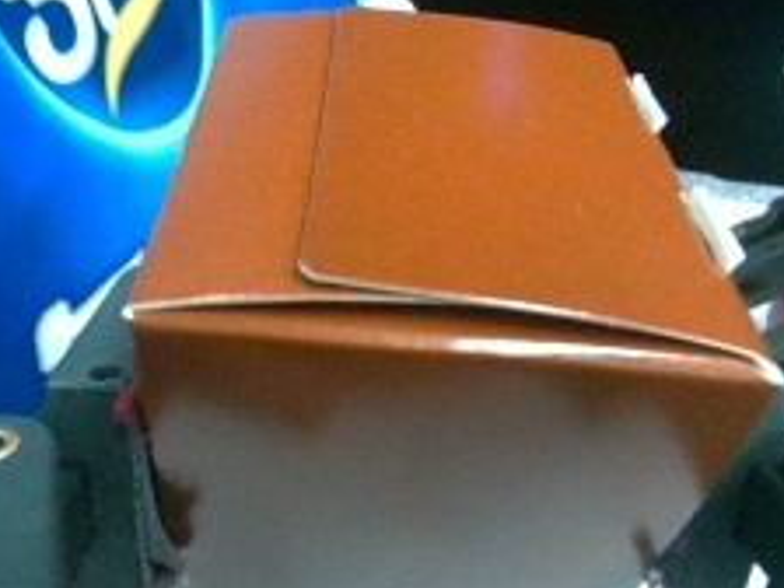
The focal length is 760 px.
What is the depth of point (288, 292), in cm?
6.3
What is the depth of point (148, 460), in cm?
7.4
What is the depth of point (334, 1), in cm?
20.1
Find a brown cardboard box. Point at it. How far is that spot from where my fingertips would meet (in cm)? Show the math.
Where the fingertips would meet: pixel (379, 338), depth ≈ 11.4 cm
Brown cardboard box: pixel (456, 369), depth ≈ 6.3 cm
Forward = object depth - fingertip depth = 6.3 - 11.4 = -5.1 cm
Right of the fingertips ≈ 0.2 cm
Down from the fingertips ≈ -0.1 cm
Total distance = √(forward² + right² + down²) = √((-5.1)² + 0.2² + (-0.1)²) = 5.1 cm
